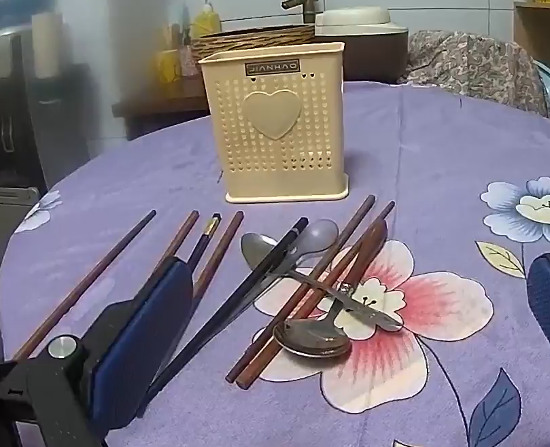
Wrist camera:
### Compute the norm of the vector from the spot at pixel column 527, row 409 to the cream holder located at column 276, row 126. (Unit: m)
0.326

### Straight-line distance, the spot at pixel column 11, row 167 to the spot at pixel column 78, row 136 in m?
0.249

### In the actual world, the spot at pixel column 216, row 47 is how far from the spot at pixel column 213, row 143 in m?
0.507

### Work out how far the cream holder located at column 276, row 126 is from the camera's viewpoint. (Unit: m)
0.402

